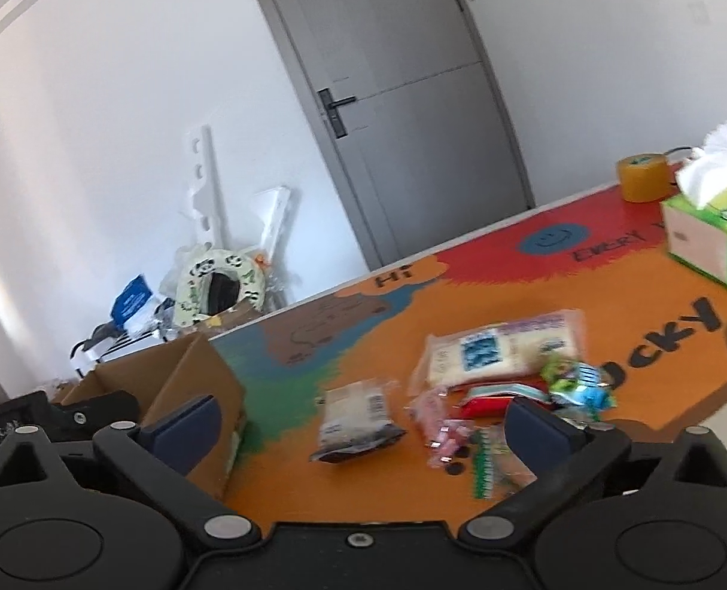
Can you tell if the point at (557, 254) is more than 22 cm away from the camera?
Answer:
yes
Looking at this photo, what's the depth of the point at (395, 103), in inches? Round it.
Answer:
72 in
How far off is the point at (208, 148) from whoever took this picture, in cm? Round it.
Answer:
182 cm
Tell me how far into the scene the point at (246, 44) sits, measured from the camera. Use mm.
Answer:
1687 mm
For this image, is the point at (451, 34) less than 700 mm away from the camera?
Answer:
no
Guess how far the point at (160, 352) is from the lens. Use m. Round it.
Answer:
0.38 m
